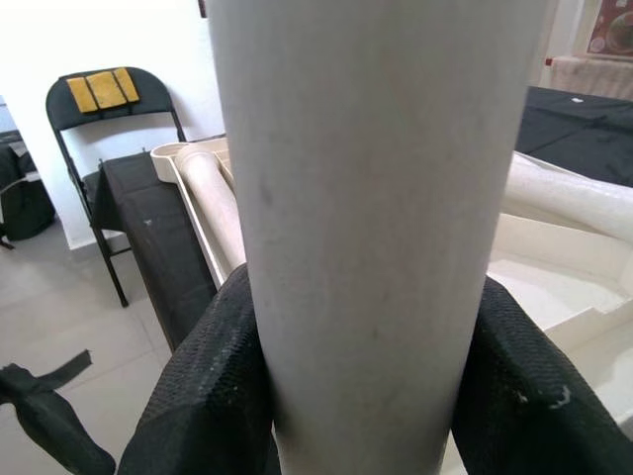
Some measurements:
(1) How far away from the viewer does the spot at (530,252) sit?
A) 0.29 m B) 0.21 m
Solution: A
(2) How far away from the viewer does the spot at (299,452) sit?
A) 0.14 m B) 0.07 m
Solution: B
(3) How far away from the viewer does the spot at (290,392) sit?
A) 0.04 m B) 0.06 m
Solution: B
